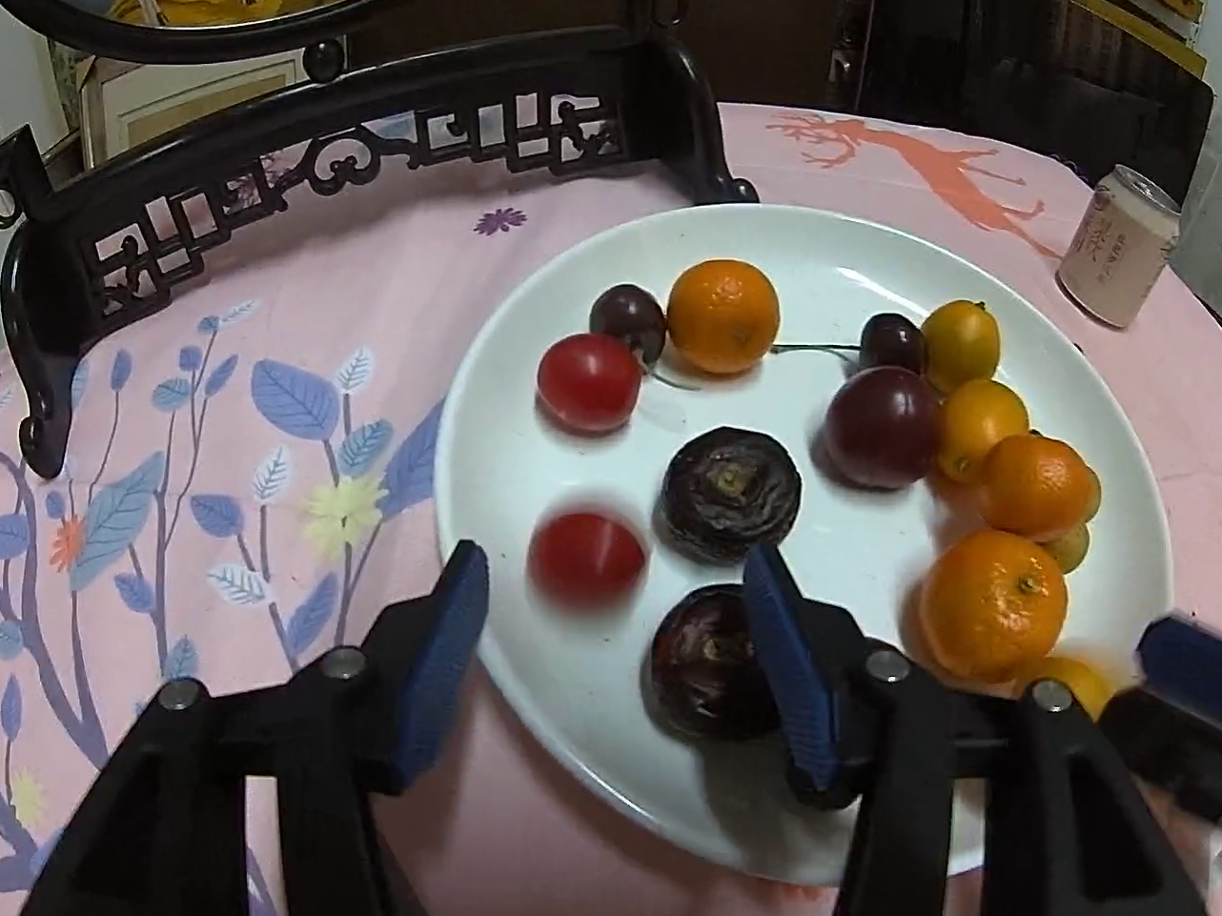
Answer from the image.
Q1. The red tomato at [589, 376] width? Give it in centimeters.
A1. 3.2 cm

Q2. Find the distance between the red tomato at [589, 376] and the camera. Give it in centimeters.
A2. 17.7 cm

Q3. At what distance from the camera does the red round fruit at [880, 422] appear? Give it in centimeters.
A3. 16.6 cm

Q4. What's the length of the vector from the red tomato at [589, 376] to the white plate at [859, 552]? Give it in centimeters.
A4. 10.1 cm

